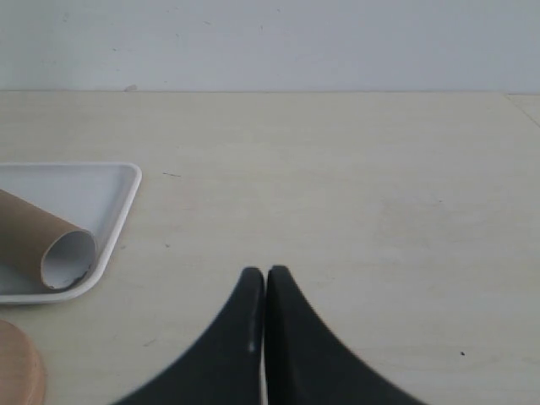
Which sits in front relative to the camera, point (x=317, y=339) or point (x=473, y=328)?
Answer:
Of point (x=317, y=339) and point (x=473, y=328), the one in front from the camera's view is point (x=317, y=339).
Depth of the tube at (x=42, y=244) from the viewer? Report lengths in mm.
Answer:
The estimated depth of the tube at (x=42, y=244) from the camera is 320 millimeters.
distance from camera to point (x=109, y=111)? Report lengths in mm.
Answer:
Measured from the camera, point (x=109, y=111) is 610 millimeters away.
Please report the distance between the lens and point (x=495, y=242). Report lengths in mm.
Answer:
From the lens, point (x=495, y=242) is about 381 millimeters away.
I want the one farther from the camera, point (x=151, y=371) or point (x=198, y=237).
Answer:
As for point (x=151, y=371) and point (x=198, y=237), the farther away is point (x=198, y=237).
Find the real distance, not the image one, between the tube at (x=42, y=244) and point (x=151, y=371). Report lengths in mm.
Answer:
Straight-line distance, the tube at (x=42, y=244) to point (x=151, y=371): 128 millimeters.
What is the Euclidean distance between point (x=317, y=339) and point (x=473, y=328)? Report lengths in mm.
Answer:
The direct distance between point (x=317, y=339) and point (x=473, y=328) works out to 276 millimeters.
